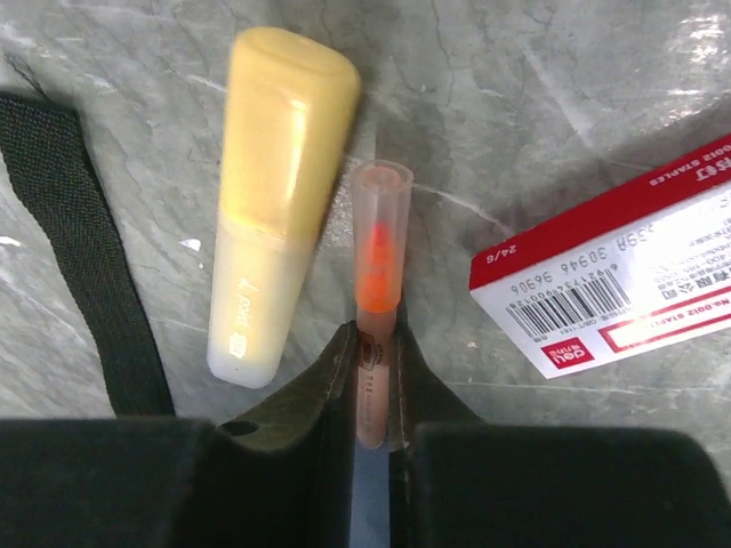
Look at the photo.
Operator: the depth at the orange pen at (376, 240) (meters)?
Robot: 0.115 m
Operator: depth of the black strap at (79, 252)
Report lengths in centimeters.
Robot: 16.0 cm
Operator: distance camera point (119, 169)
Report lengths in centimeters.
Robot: 13.4 cm
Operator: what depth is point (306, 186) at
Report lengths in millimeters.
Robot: 103 mm
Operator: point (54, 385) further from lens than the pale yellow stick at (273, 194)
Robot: Yes
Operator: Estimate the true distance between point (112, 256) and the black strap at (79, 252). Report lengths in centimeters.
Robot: 1.2 cm
